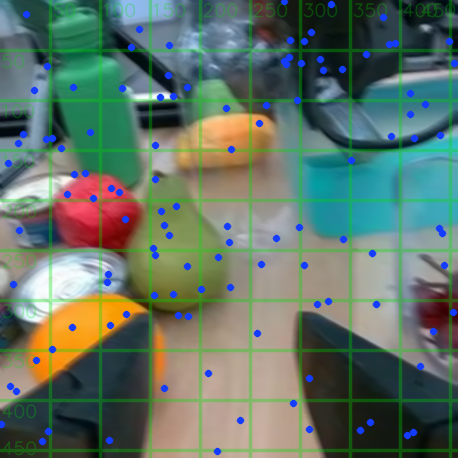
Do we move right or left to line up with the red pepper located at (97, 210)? left
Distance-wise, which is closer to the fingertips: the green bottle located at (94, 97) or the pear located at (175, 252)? the pear
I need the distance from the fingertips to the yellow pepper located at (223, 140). approximately 9.3 inches
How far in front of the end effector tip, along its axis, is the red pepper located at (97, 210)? approximately 10.3 inches
